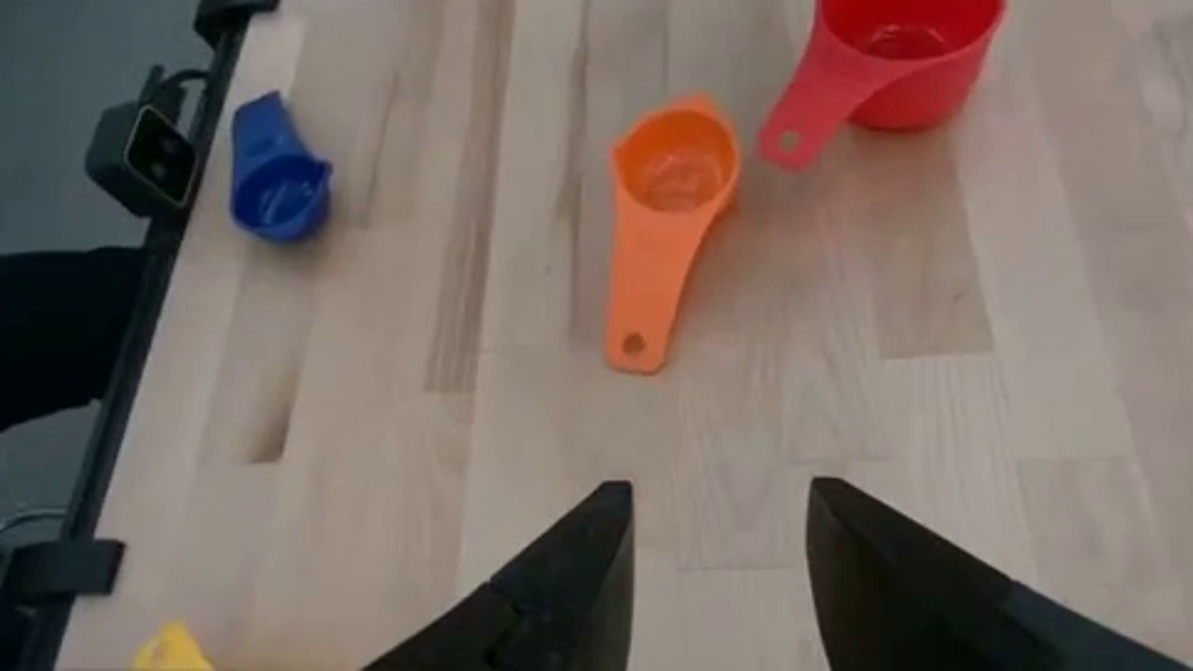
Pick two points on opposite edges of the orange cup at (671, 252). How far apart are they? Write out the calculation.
Actual size ≈ 12.5 cm
Edges: (666, 356), (680, 102)
Size in the image = sqrt((680 - 666)^2 + (356 - 102)^2) = 254 px
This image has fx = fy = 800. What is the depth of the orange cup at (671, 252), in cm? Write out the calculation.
Distance from the camera = focal length * actual size / size in the image = 800 * 12.5 / 254 = 39.4 cm
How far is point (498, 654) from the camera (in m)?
0.060
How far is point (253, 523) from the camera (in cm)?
36.5
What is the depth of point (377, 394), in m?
0.384
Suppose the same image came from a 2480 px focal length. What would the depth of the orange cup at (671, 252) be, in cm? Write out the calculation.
Distance from the camera = focal length * actual size / size in the image = 2480 * 12.5 / 254 = 122.0 cm
